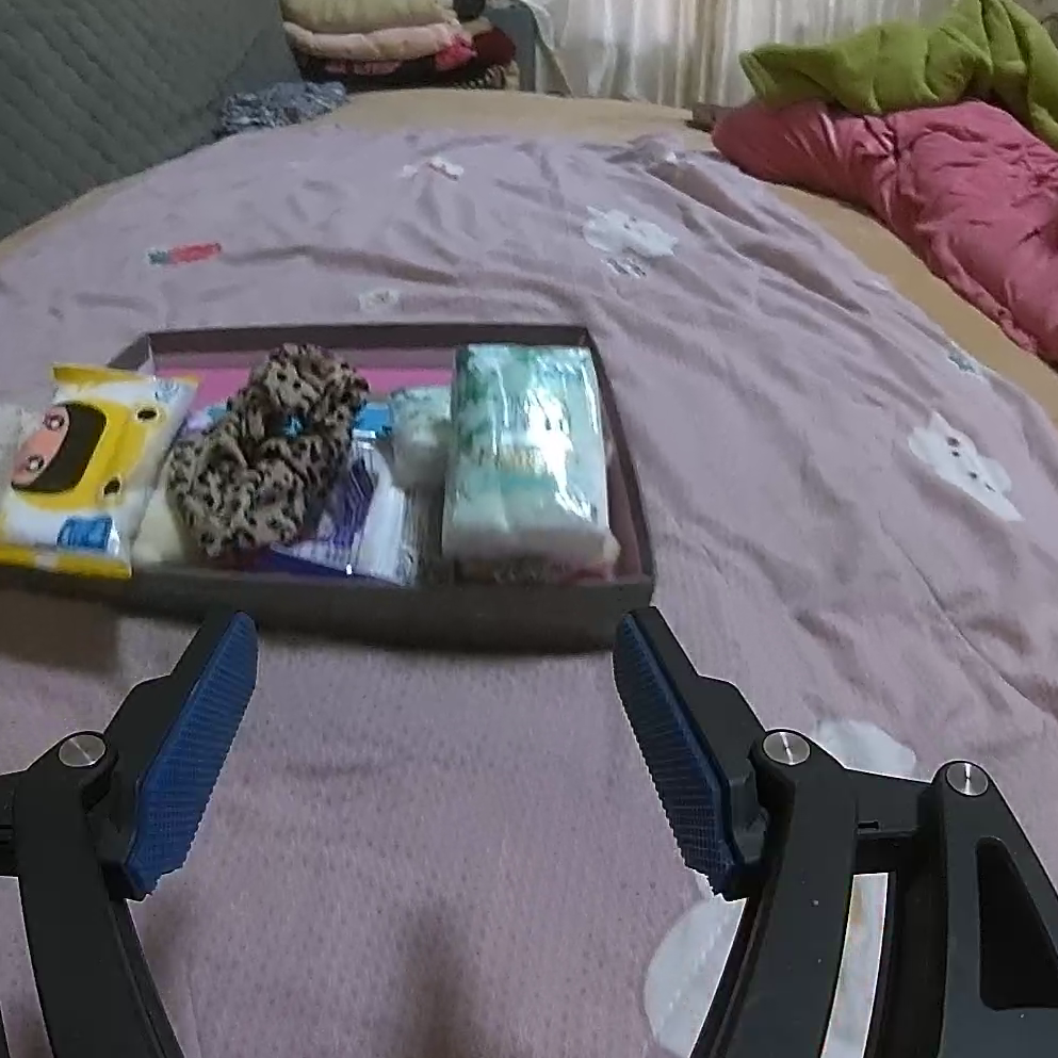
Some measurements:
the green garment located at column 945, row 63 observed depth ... 64.5 cm
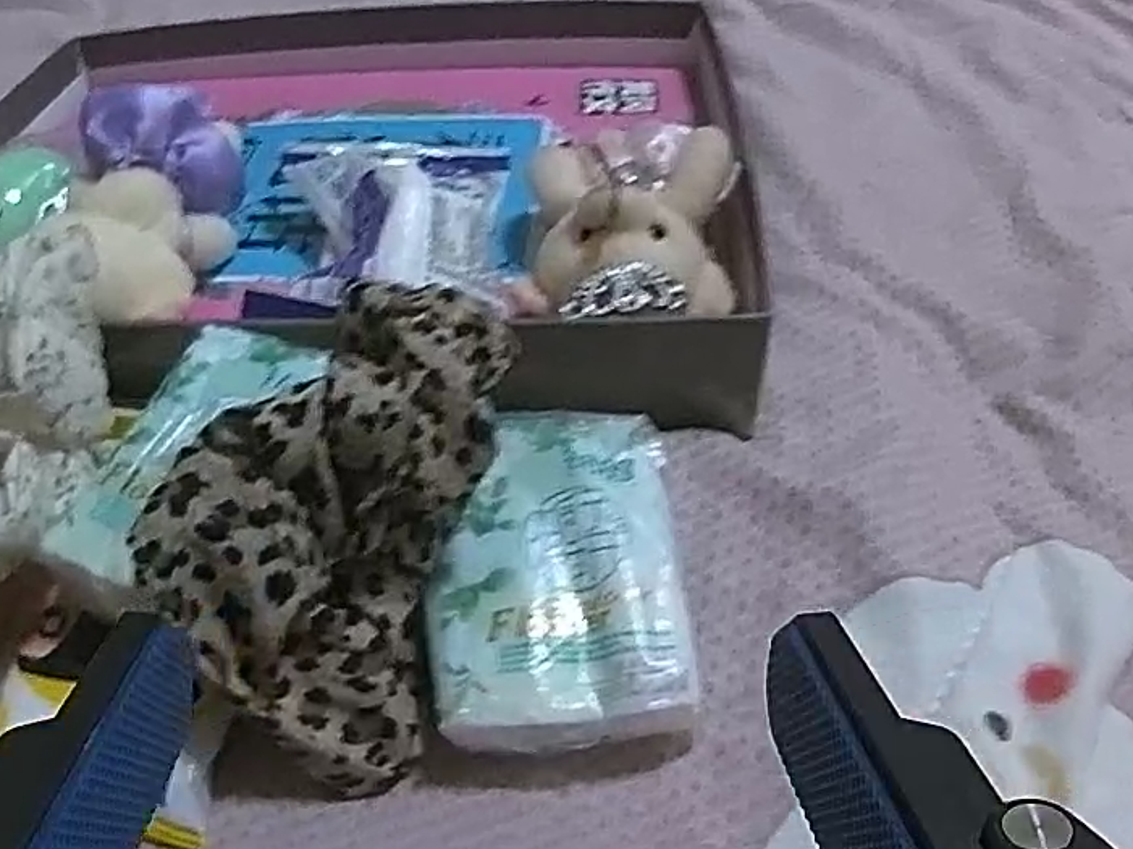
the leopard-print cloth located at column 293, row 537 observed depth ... 18.6 cm
